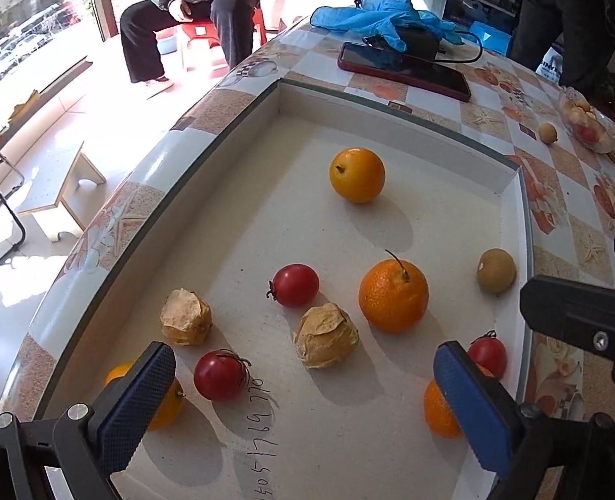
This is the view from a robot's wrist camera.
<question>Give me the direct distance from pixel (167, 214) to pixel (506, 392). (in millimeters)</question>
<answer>173 millimeters</answer>
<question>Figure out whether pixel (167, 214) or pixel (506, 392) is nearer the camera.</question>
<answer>pixel (506, 392)</answer>
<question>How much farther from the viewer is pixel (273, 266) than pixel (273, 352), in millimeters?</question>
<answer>26 millimeters</answer>
